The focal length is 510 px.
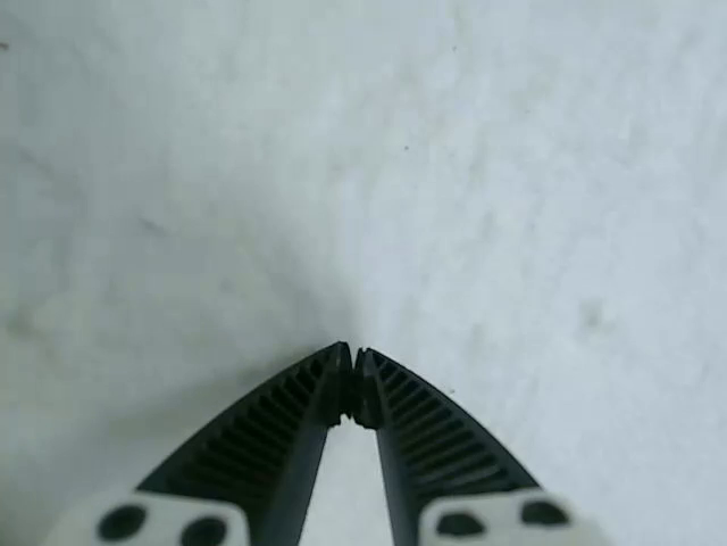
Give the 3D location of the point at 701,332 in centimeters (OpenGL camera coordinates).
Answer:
(9.8, -1.8, -15.6)

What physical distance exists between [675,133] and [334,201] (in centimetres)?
9.9

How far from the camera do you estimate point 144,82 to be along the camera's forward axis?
115 millimetres

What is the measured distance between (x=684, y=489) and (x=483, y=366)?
84mm

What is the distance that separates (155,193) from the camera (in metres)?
0.117

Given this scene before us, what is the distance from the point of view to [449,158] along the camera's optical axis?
13.2 centimetres

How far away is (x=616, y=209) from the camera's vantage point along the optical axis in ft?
0.470

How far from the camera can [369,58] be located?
4.94 inches

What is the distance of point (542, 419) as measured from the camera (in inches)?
5.75

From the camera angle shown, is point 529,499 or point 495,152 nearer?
point 529,499

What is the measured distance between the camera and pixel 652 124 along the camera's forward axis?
0.143 m

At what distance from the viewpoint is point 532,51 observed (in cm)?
13.4

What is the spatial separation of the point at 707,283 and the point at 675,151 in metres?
0.041

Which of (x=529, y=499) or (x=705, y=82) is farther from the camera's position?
(x=705, y=82)

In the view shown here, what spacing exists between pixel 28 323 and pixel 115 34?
67 millimetres

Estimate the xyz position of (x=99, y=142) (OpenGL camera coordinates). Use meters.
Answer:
(-0.061, 0.029, -0.114)

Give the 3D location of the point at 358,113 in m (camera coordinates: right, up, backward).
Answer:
(-0.005, 0.039, -0.126)

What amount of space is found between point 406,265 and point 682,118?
90 millimetres

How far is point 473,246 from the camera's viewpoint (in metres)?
0.135
